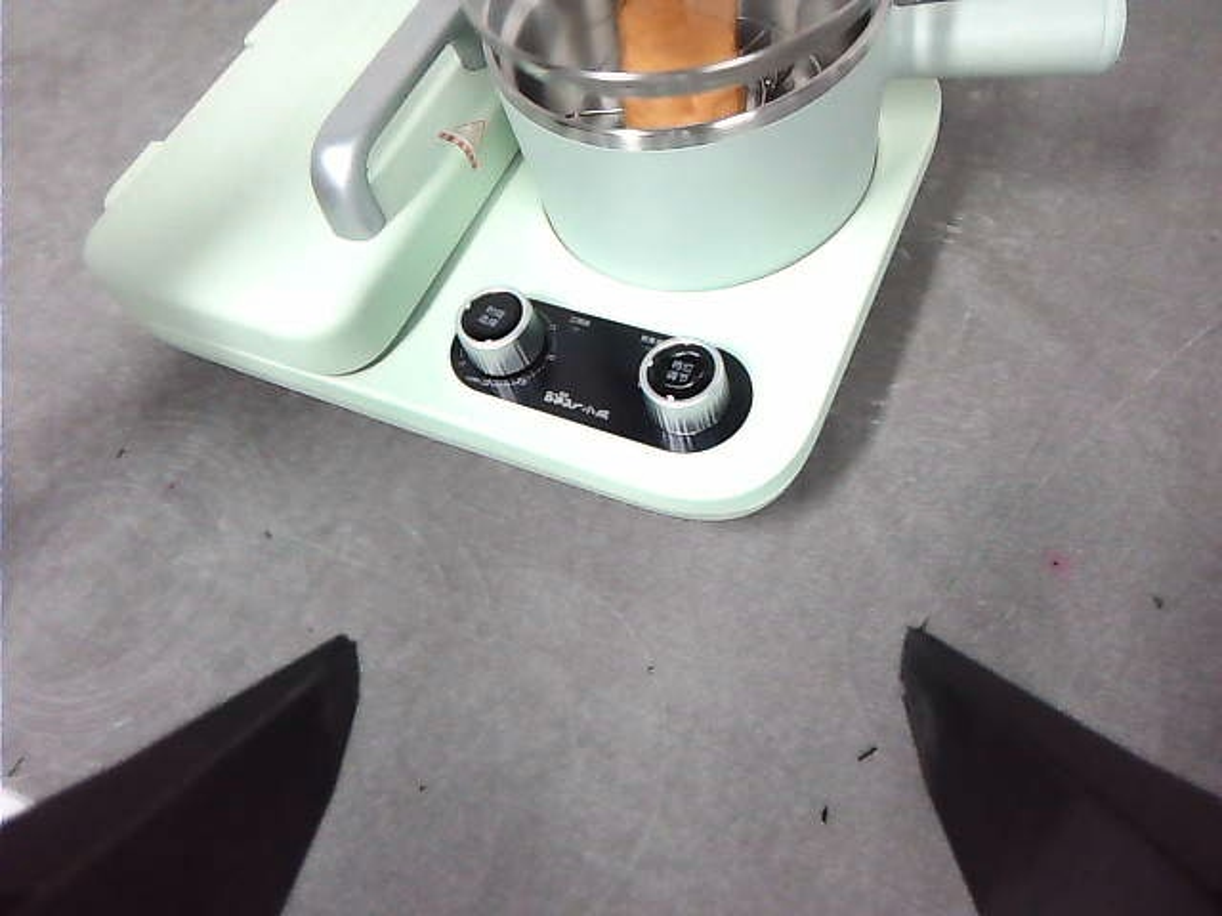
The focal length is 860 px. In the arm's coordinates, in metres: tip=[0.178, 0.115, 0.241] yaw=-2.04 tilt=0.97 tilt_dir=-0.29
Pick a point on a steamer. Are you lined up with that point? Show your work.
Steamer: pixel (697, 191)
Spot straight below the gripper: (780, 873)
Gap right in the picture ~ 0.000 m
Gap up in the picture ~ 0.216 m
Picture right, in the arm's axes = (cos(yaw), sin(yaw)) = (cos(-2.04), sin(-2.04)) = (-0.452, -0.892)
Picture up, in the arm's axes = (-sin(yaw), cos(yaw)) = (0.892, -0.452)
Move = gap right * picture right + gap up * picture up = 0.000 * (-0.452, -0.892) + 0.216 * (0.892, -0.452) = (0.193, -0.098) m
Goal = tip + move = (0.178, 0.115) + (0.193, -0.098) = (0.371, 0.017) m
Length of the move = sqrt(0.193**2 + (-0.098)**2) = 0.216 m
Lined up (within 0.02 m)? 0.216 >= 0.02, so no
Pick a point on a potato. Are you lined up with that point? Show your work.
Potato: pixel (678, 46)
Spot straight below the gripper: (780, 873)
Gap right in the picture ~ 0.000 m
Gap up in the picture ~ 0.263 m
Picture right, in the arm's axes = (cos(yaw), sin(yaw)) = (cos(-2.04), sin(-2.04)) = (-0.452, -0.892)
Picture up, in the arm's axes = (-sin(yaw), cos(yaw)) = (0.892, -0.452)
Move = gap right * picture right + gap up * picture up = 0.000 * (-0.452, -0.892) + 0.263 * (0.892, -0.452) = (0.235, -0.119) m
Goal = tip + move = (0.178, 0.115) + (0.235, -0.119) = (0.413, -0.004) m
Length of the move = sqrt(0.235**2 + (-0.119)**2) = 0.263 m
Lined up (within 0.02 m)? 0.263 >= 0.02, so no
